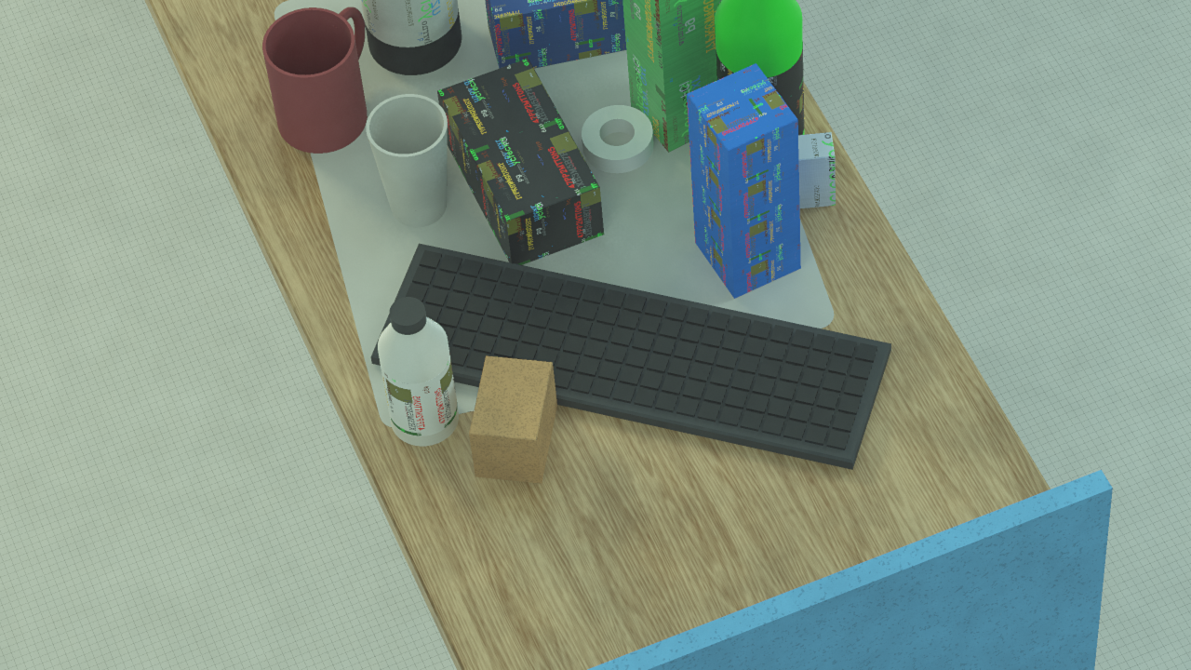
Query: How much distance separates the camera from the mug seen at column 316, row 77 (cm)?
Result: 327 centimeters
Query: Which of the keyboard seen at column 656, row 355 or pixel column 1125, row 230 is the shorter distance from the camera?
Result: the keyboard seen at column 656, row 355
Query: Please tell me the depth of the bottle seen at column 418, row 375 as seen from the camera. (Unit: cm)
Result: 307 centimeters
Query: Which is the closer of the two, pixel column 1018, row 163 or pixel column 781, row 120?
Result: pixel column 781, row 120
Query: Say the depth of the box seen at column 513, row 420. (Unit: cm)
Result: 308 centimeters
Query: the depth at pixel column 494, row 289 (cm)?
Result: 323 centimeters
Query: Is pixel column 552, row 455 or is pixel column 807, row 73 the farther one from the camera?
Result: pixel column 807, row 73
